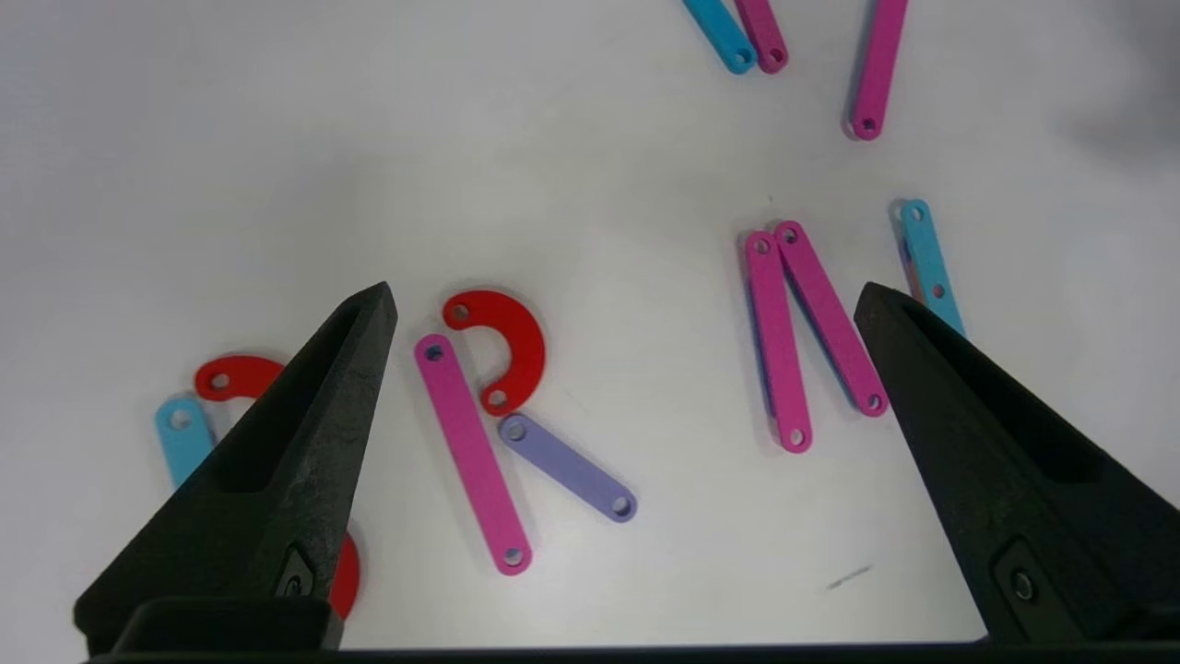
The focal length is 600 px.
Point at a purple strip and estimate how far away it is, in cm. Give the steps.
Pixel: (569, 466)
Endpoints: (502, 420), (634, 514)
Size in the image = √((634 - 502)² + (514 - 420)²) = 162 px
Physical size ≈ 8.9 cm
Depth = focal length × physical size / size in the image = 600 × 8.9 / 162 = 33.0 cm
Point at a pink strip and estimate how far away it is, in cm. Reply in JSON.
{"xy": [472, 455], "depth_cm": 30.6}
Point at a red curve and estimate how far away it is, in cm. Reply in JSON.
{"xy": [527, 349], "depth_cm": 32.0}
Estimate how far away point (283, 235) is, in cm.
30.7
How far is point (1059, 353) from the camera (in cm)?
39.7
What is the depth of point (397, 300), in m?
0.315
